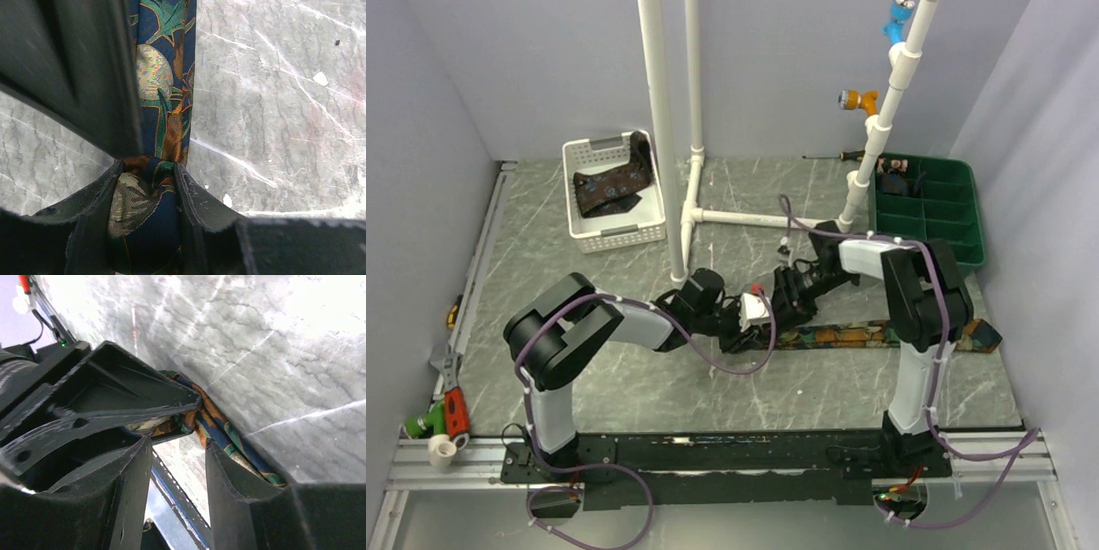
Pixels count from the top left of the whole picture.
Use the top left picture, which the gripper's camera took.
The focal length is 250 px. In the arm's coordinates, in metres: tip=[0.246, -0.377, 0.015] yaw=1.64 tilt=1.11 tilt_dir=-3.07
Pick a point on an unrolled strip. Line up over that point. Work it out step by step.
Unrolled strip: pixel (164, 74)
Going straight down, the gripper lands at: (151, 169)
Offset right in the image ≈ 0.009 m
Offset up in the image ≈ 0.057 m
Image right, in the arm's axes = (cos(yaw), sin(yaw)) = (cos(1.64), sin(1.64)) = (-0.069, 0.998)
Image up, in the arm's axes = (-sin(yaw), cos(yaw)) = (-0.998, -0.069)
Move = offset right × image right + offset up × image up = 0.009 × (-0.069, 0.998) + 0.057 × (-0.998, -0.069) = (-0.058, 0.005) m
New position = tip + move = (0.246, -0.377) + (-0.058, 0.005) = (0.188, -0.372) m
Length of the move = √((-0.058)² + 0.005²) = 0.058 m
Lined up before moving (within 0.02 m)? 0.058 ≥ 0.02, so no
